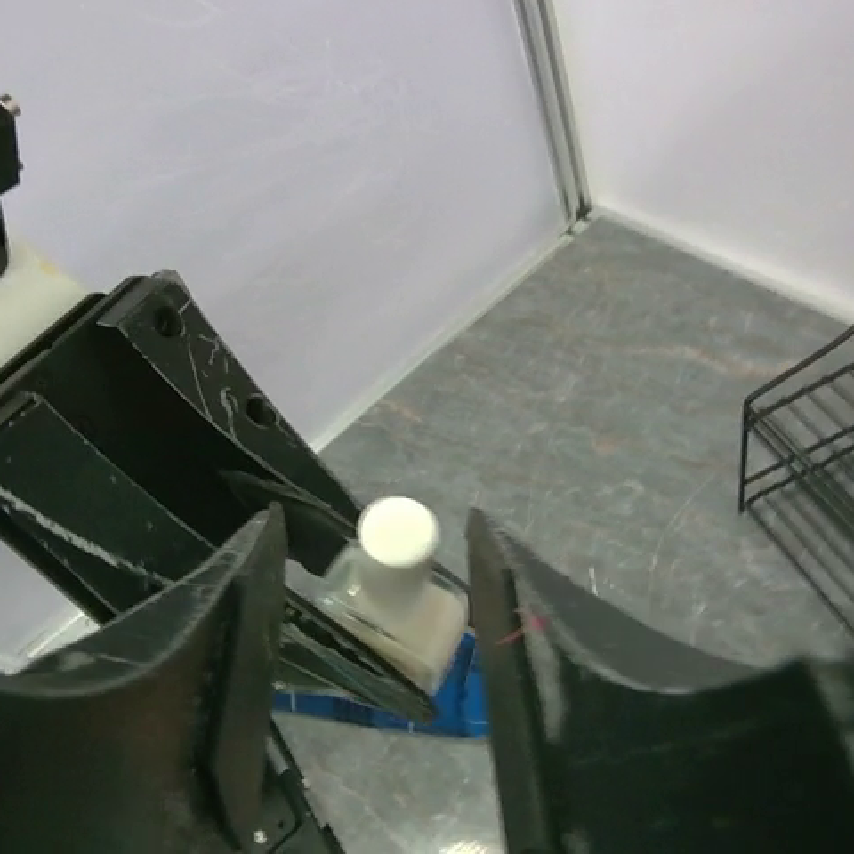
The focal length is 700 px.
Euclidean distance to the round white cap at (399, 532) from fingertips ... 1.0 centimetres.
